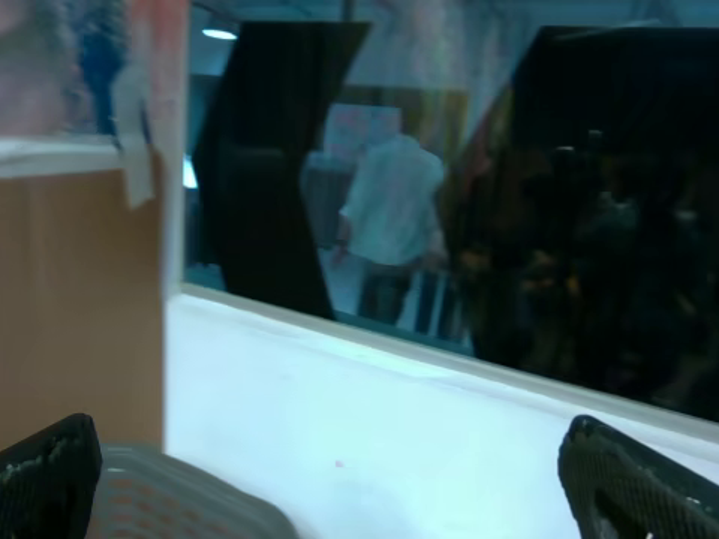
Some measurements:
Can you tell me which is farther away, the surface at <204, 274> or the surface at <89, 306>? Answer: the surface at <204, 274>
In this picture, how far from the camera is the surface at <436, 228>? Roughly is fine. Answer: approximately 67 cm
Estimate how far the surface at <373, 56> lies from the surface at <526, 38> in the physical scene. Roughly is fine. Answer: approximately 19 cm
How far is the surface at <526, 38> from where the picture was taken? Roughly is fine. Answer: approximately 58 cm
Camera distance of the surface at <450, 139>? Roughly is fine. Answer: approximately 64 cm
